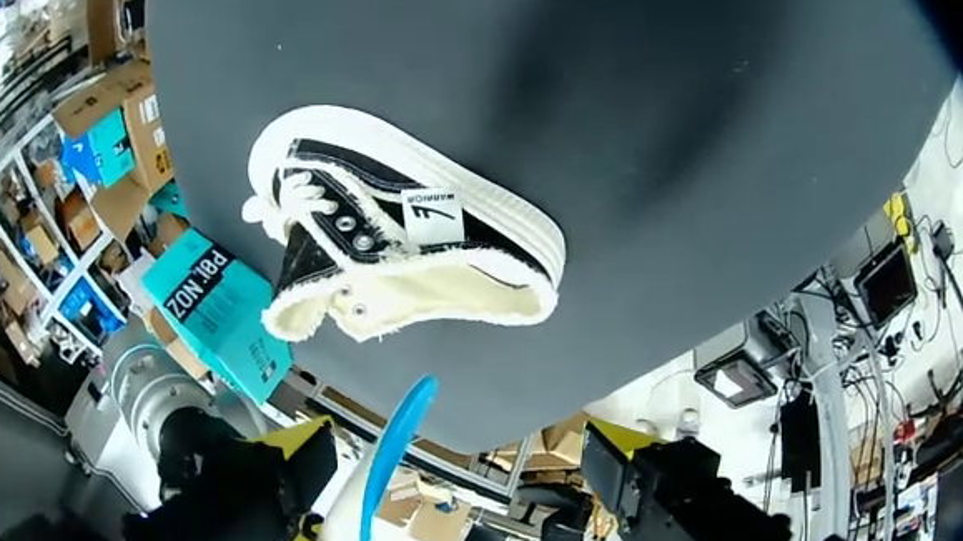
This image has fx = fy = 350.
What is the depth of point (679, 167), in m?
0.16
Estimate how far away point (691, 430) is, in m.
1.49
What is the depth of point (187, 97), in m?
0.27
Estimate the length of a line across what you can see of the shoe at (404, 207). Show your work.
Physical span ≈ 13.5 cm
Edge pixels: (404, 134), (404, 327)
Span in pixels = 327 - 134 = 193 px
